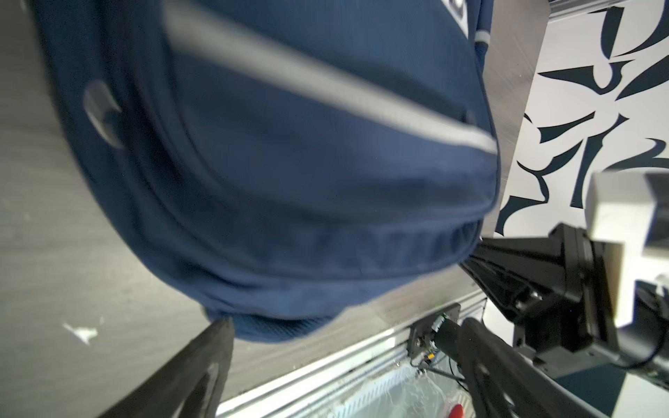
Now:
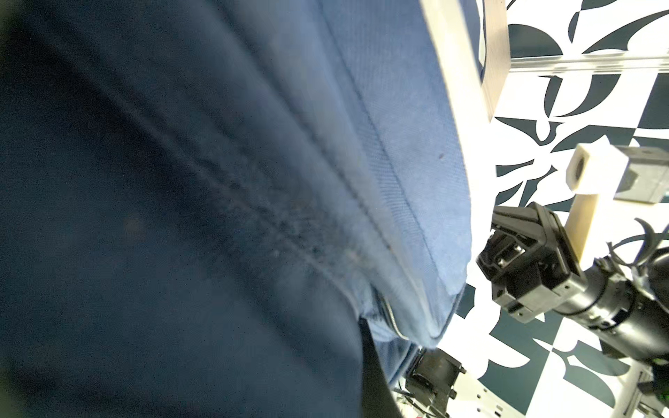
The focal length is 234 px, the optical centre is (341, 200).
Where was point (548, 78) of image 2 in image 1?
[603, 13]
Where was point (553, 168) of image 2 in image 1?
[622, 118]
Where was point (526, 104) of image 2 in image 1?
[577, 50]
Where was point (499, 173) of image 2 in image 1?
[551, 136]
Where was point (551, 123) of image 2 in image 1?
[613, 65]
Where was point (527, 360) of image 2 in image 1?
hidden
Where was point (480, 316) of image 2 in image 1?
hidden
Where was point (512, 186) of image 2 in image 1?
[569, 147]
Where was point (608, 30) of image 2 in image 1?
out of view
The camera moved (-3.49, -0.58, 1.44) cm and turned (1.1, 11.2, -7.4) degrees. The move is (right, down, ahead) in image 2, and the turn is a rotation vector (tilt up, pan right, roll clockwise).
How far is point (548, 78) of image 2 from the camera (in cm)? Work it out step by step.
Same point in image 1: (603, 13)
Lens distortion: small, but non-square pixels can throw off triangulation
Depth ≈ 68.1 cm
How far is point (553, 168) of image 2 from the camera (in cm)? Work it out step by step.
Same point in image 1: (622, 118)
Lens distortion: small
Without the rotation = (622, 118) rotated by (-1.1, -11.2, 7.4) degrees = (536, 165)
Shift in x = 536 − 553 = -17 px
Pixels from centre = 536 − 341 = 195 px
Depth = (focal length × move right − pixels from centre × move ahead) ÷ shift = (234 × (-3.49) − 195 × 1.44) ÷ (-17) = (-816.66 − 280.8) ÷ (-17) = -1097.46 ÷ (-17) = 64.6 cm
